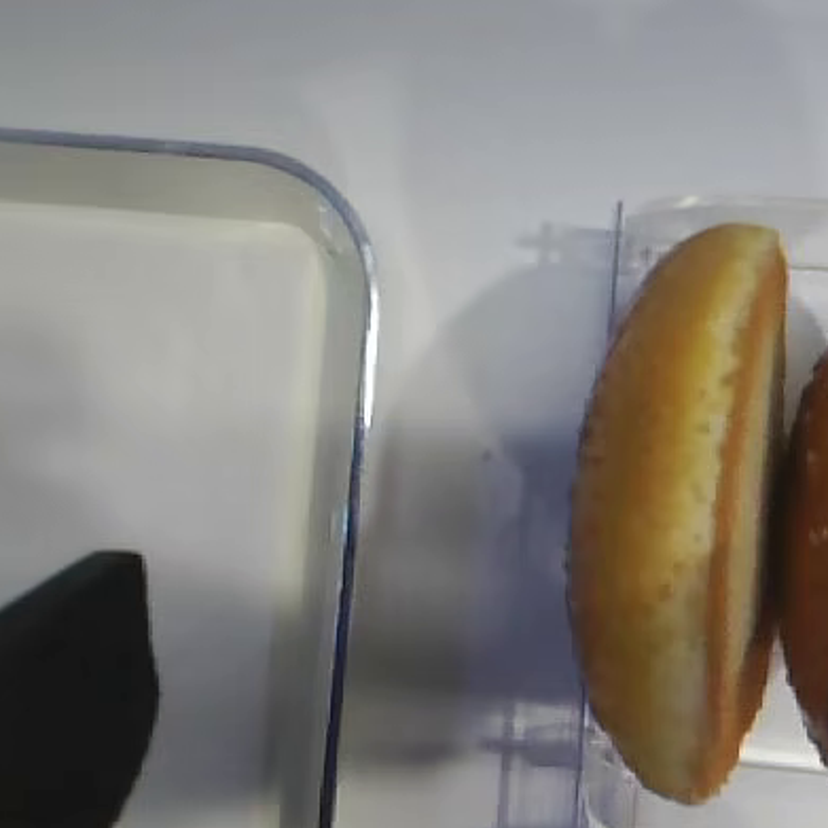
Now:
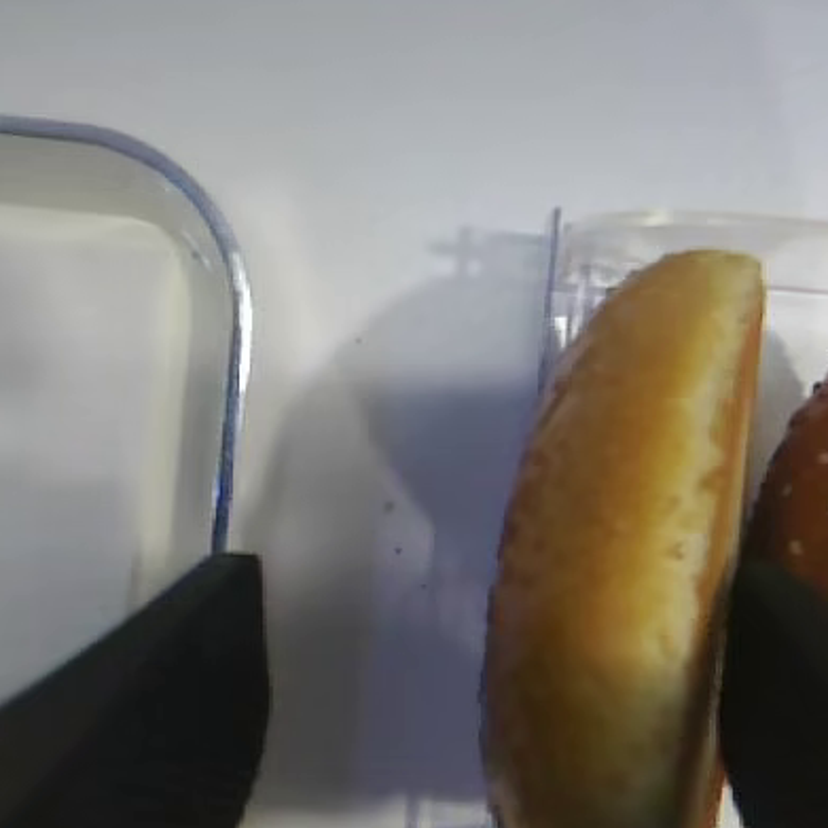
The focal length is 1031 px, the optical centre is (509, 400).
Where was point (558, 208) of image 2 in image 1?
[620, 201]
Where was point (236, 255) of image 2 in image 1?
[367, 246]
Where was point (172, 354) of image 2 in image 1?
[312, 334]
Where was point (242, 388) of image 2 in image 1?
[372, 353]
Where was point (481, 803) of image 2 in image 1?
[567, 702]
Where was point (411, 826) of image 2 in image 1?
[509, 724]
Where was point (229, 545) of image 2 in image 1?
[362, 493]
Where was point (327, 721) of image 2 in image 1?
[437, 633]
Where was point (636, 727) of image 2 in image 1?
[675, 553]
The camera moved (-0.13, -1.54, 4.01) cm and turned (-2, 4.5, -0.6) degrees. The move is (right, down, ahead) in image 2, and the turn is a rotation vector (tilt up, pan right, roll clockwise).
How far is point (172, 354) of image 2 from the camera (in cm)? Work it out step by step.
In image 1: (312, 334)
Lens distortion: small
Corrected for the turn = (312, 334) rotated by (2, -4.5, 0.6) degrees = (227, 294)
Shift in y = 294 − 354 = -60 px
Pixels from centre = 294 − 400 = -106 px
Depth = (focal length × move down − pixels from centre × move ahead) ÷ shift = (1031 × (-1.54) − (-106) × 4.01) ÷ (-60) = (-1587.74 − (-425.06)) ÷ (-60) = -1162.68 ÷ (-60) = 19.4 cm
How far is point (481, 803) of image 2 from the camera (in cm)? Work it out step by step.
In image 1: (567, 702)
Lens distortion: small
Corrected for the turn = (567, 702) rotated by (2, -4.5, 0.6) degrees = (483, 663)
Shift in y = 663 − 803 = -140 px
Pixels from centre = 663 − 400 = 263 px
Depth = (focal length × move down − pixels from centre × move ahead) ÷ shift = (1031 × (-1.54) − 263 × 4.01) ÷ (-140) = (-1587.74 − 1054.63) ÷ (-140) = -2642.37 ÷ (-140) = 18.9 cm
